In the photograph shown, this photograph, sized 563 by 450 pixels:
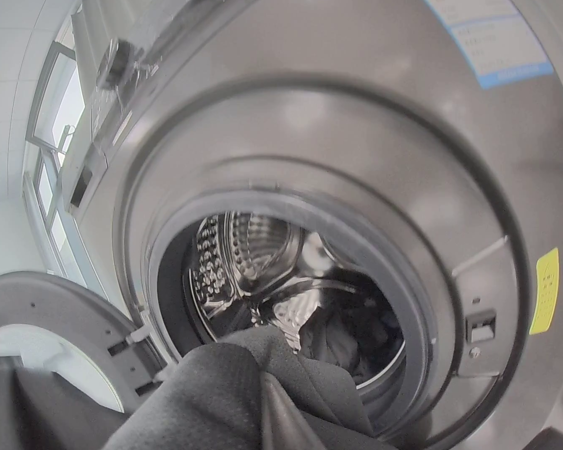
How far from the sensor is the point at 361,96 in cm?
11.2

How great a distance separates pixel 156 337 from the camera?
26.4 cm

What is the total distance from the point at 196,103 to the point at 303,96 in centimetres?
8.1

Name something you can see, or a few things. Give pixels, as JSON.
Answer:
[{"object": "cloth", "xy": [202, 432]}]

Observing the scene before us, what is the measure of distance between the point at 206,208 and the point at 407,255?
0.481 ft

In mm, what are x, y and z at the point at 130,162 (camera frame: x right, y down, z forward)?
(-151, -70, 190)

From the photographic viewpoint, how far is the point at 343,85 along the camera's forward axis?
0.113m

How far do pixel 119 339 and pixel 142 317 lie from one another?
0.051m

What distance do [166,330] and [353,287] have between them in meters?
0.353

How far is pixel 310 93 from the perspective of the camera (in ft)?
0.400

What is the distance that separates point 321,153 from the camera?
0.436ft

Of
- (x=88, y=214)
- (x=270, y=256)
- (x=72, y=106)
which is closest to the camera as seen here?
(x=88, y=214)

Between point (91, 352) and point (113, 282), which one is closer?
point (91, 352)

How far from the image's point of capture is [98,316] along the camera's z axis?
0.717 feet

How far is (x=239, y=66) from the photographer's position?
0.128 m

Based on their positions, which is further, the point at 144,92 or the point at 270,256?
the point at 270,256

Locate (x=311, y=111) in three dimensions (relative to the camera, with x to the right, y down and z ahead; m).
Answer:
(0.019, -0.068, 0.126)

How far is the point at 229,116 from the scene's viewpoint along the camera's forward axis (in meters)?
0.146
